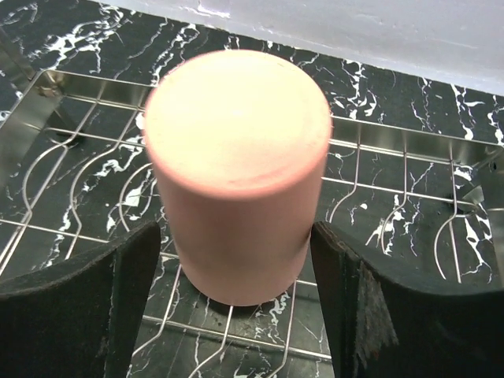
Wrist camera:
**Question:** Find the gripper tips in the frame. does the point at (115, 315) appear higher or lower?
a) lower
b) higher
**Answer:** a

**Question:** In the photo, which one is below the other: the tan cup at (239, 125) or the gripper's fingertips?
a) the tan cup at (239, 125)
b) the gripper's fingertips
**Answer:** b

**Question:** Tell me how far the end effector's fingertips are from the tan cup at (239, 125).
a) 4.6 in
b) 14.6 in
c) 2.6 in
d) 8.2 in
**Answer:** c

